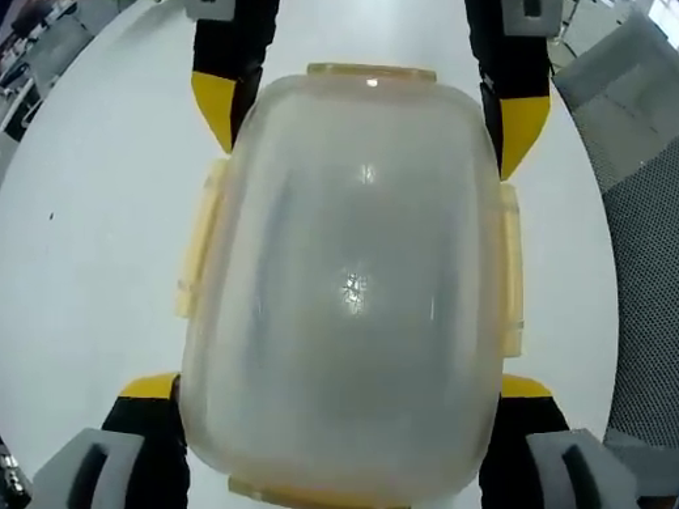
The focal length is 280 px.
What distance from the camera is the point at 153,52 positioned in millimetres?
273

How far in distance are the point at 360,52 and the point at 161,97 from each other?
22.0 centimetres

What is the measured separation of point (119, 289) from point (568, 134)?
1.346 ft

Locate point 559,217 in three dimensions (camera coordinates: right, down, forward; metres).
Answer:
(0.159, -0.026, 0.153)

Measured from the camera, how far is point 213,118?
0.104 m

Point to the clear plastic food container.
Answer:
(351,284)

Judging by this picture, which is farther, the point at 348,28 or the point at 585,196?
the point at 348,28

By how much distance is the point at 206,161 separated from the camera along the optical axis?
0.188 meters

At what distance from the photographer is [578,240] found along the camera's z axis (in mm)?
147

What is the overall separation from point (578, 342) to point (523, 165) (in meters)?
0.135

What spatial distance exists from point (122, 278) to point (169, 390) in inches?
5.98

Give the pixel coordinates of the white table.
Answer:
(83, 233)

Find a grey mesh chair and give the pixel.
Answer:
[669, 233]

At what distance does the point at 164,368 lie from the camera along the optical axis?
149mm

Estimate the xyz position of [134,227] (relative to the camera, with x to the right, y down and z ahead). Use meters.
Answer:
(-0.168, -0.021, 0.180)

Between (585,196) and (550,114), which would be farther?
(550,114)

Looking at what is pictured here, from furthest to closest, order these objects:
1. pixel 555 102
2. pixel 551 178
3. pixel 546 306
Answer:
pixel 555 102 > pixel 551 178 > pixel 546 306

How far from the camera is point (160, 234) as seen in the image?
0.175m

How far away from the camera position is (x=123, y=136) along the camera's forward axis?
0.710ft

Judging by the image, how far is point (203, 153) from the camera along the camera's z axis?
0.191 meters
